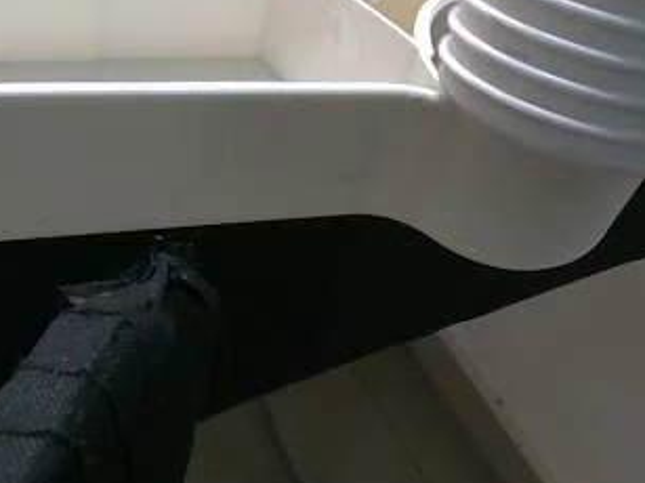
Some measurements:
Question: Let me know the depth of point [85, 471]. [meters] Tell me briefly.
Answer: Point [85, 471] lies at roughly 0.072 m from the camera.

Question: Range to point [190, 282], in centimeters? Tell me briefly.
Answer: Point [190, 282] sits 9.5 cm from the camera.

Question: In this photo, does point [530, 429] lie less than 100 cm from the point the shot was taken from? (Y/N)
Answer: Y

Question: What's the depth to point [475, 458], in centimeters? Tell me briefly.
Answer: From where the picture was taken, point [475, 458] is about 88.6 cm away.

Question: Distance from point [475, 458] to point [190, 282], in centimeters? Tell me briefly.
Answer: From point [190, 282] to point [475, 458] it is 84.0 cm.

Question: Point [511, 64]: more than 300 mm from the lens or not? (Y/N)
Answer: N

